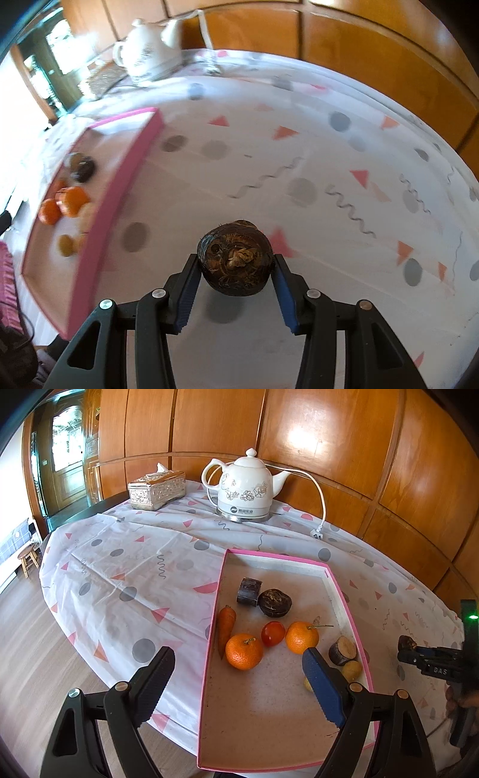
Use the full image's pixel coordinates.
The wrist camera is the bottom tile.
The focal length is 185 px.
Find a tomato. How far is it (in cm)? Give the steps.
Location: (273, 633)
Endpoints: (267, 623), (279, 643)
Size in the image = sqrt((279 - 267)**2 + (643 - 623)**2) = 23 px
Actual size ~ 2.7 cm
Distance = focal length * actual size / size in the image = 185 * 2.7 / 23 = 21.7 cm
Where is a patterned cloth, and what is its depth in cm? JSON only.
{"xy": [134, 568], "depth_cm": 29.0}
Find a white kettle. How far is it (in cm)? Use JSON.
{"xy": [244, 488], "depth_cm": 38.8}
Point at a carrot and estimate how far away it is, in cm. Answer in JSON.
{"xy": [225, 625], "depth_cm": 21.2}
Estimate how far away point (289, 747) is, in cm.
13.5
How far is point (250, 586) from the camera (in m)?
0.236
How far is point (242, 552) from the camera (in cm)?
30.4
